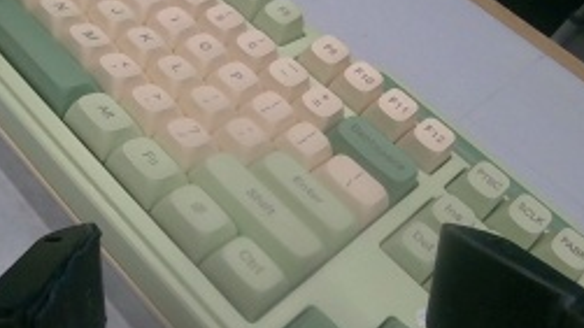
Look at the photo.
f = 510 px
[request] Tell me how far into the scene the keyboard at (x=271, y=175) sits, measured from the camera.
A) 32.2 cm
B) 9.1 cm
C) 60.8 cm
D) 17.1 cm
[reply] D
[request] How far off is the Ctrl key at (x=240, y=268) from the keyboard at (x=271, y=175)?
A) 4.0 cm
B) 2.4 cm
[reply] A
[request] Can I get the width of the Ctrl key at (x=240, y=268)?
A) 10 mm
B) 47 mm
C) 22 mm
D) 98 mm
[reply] C
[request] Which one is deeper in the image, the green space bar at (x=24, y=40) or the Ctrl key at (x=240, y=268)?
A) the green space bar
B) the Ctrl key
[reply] A
